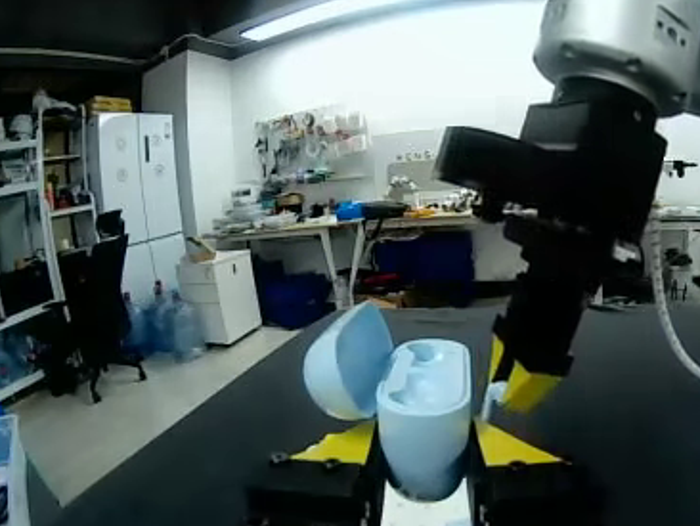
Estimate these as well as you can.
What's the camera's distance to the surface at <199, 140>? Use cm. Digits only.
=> 348.1
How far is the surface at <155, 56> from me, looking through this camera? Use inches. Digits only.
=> 134.1
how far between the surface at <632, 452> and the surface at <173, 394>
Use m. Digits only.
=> 2.337
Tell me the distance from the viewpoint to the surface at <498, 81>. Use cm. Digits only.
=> 270.6
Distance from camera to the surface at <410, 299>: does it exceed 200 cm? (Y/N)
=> Y.
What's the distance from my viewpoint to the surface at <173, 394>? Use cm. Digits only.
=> 210.7
